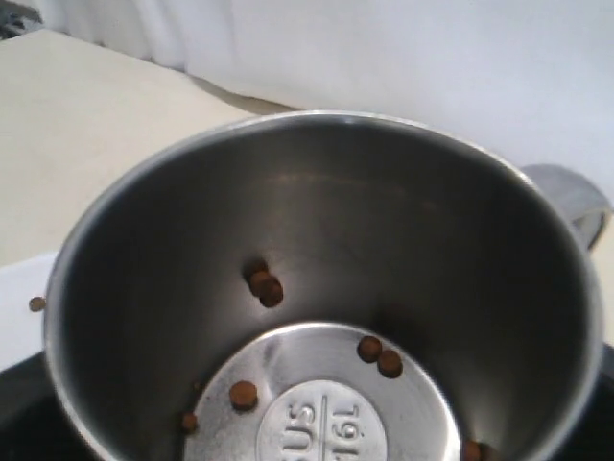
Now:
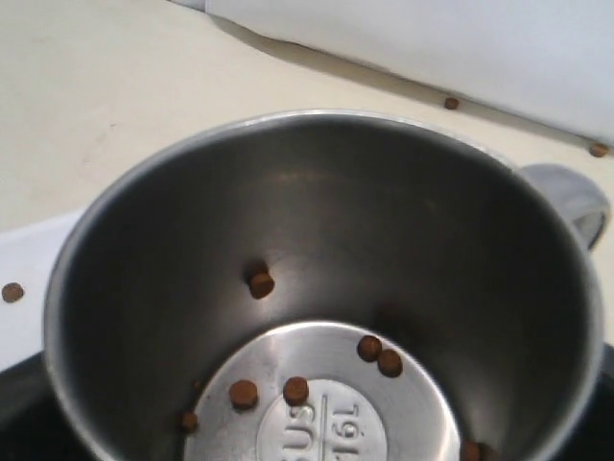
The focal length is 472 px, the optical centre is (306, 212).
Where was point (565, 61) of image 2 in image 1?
[470, 115]
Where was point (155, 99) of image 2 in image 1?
[141, 150]
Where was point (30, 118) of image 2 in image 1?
[33, 169]
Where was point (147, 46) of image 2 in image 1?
[134, 103]
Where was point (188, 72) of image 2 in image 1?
[170, 126]
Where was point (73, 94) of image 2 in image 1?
[70, 147]
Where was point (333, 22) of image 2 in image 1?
[292, 83]
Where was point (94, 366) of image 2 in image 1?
on the gripper
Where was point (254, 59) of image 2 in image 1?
[227, 113]
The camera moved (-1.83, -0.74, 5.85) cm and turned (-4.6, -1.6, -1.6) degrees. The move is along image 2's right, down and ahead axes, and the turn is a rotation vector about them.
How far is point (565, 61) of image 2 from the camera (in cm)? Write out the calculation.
Match in image 1: (470, 115)
Lens distortion: small
With the camera's turn undone = (470, 115) rotated by (4.6, 1.6, 1.6) degrees = (492, 79)
Disparity in x = 492 − 565 = -73 px
Pixels from centre = 492 − 306 = 186 px
Depth = (focal length × move right − pixels from centre × move ahead) ÷ disparity = (472 × (-1.83) − 186 × 5.85) ÷ (-73) = (-863.76 − 1088.1) ÷ (-73) = -1951.86 ÷ (-73) = 26.7 cm
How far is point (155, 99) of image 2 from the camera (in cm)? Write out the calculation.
Match in image 1: (141, 150)
Lens distortion: small
With the camera's turn undone = (141, 150) rotated by (4.6, 1.6, 1.6) degrees = (156, 107)
Disparity in y = 107 − 99 = 8 px, too small to triangulate
Estimated depth ≈ 35.0 cm
